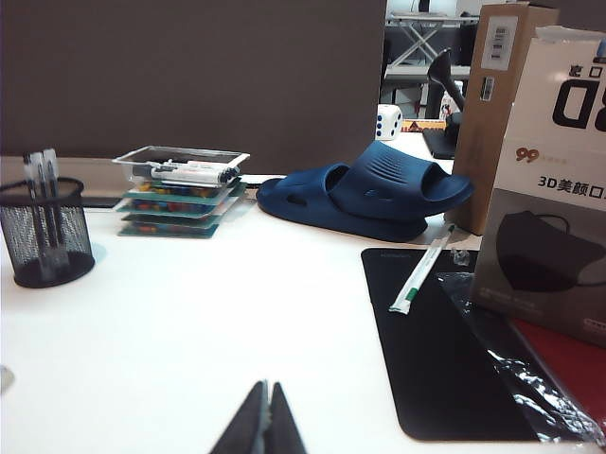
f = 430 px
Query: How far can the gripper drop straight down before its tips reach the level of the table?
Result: 184 millimeters.
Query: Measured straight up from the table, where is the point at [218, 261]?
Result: 0 millimeters.
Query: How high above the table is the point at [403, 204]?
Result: 54 millimeters.
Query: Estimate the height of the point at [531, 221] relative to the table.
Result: 109 millimeters.
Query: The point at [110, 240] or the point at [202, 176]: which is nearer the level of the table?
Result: The point at [110, 240].
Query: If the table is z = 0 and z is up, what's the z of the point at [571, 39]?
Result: 254 millimeters.
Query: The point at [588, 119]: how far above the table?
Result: 198 millimeters.
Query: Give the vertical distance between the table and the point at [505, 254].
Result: 72 millimeters.
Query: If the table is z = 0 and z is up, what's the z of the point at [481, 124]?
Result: 147 millimeters.
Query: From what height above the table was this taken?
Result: 257 millimeters.
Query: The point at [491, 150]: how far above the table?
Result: 116 millimeters.
